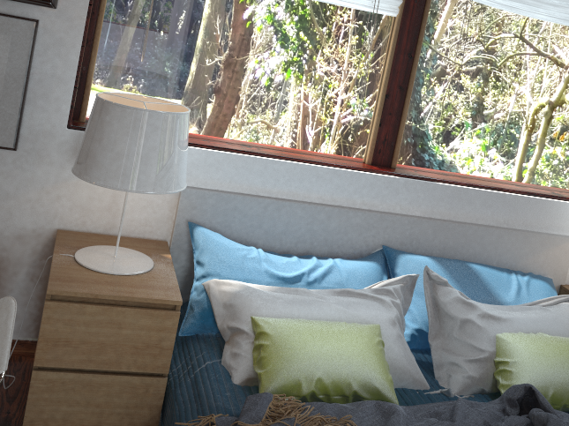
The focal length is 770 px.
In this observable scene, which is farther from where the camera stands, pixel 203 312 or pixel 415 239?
pixel 415 239

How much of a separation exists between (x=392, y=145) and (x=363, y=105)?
23 cm

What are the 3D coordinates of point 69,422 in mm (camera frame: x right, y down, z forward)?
(-689, 661, 2664)

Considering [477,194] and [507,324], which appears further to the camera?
[477,194]

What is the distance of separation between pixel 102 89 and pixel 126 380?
115 centimetres

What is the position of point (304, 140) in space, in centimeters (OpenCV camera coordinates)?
(9, -32, 339)

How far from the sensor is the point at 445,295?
3041 mm

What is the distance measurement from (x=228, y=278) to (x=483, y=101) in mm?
1478

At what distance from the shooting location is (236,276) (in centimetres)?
297

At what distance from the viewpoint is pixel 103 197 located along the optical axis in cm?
311

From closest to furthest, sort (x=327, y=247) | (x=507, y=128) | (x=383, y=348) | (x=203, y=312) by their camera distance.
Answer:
(x=383, y=348) → (x=203, y=312) → (x=327, y=247) → (x=507, y=128)

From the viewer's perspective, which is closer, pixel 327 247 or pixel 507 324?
pixel 507 324

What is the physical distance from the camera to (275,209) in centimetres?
326

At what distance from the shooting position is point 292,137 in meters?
3.37

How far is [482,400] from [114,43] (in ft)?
6.39

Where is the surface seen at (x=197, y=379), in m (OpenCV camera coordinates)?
(-0.29, 0.54, 2.69)

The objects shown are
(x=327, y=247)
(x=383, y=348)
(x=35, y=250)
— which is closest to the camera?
(x=383, y=348)

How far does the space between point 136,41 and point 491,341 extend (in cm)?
181

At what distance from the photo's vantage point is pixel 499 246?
3560 millimetres

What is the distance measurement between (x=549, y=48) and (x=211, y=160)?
169cm

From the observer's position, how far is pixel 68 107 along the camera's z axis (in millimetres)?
2980

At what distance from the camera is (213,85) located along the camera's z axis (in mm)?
3221

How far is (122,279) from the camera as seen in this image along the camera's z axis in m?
2.72
